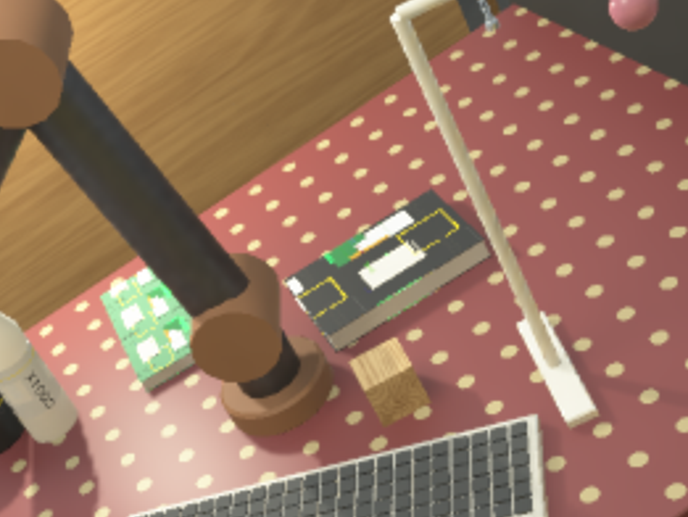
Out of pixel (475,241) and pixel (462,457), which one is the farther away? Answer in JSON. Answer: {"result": "pixel (475,241)"}
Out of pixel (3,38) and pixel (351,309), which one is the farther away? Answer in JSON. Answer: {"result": "pixel (351,309)"}
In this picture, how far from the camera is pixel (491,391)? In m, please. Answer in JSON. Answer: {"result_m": 1.50}
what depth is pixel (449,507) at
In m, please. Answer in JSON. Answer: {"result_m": 1.38}
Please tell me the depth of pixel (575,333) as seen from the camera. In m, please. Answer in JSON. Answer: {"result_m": 1.51}
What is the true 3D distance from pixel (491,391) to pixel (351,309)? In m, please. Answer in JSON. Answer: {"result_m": 0.21}
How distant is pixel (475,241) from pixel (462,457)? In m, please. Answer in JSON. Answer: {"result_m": 0.31}
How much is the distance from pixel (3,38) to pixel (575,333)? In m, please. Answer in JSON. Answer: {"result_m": 0.62}
